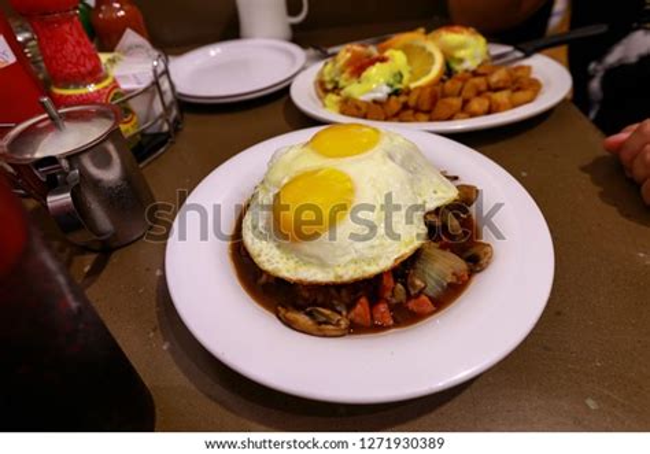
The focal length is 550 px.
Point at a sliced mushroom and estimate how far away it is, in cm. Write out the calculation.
Pixel: (314, 321)
Endpoints: (277, 314), (348, 328)
Size in the image = √((348 − 277)² + (328 − 314)²) = 72 px
Actual size ≈ 4.7 cm
Distance from the camera = focal length × actual size ÷ size in the image = 550 × 4.7 ÷ 72 = 35.9 cm
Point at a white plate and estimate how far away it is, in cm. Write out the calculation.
Pixel: (361, 355)
Endpoints: (172, 292), (547, 292)
Size in the image = 547 − 172 = 375 px
Actual size ≈ 23.5 cm
Distance from the camera = focal length × actual size ÷ size in the image = 550 × 23.5 ÷ 375 = 34.5 cm
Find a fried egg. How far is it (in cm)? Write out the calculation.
Pixel: (343, 206)
Endpoints: (244, 242), (436, 170)
Size in the image = √((436 − 244)² + (242 − 170)²) = 205 px
Actual size ≈ 14.8 cm
Distance from the camera = focal length × actual size ÷ size in the image = 550 × 14.8 ÷ 205 = 39.7 cm
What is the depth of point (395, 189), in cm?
40.7
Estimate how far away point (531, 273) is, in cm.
36.1
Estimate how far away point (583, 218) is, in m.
0.455
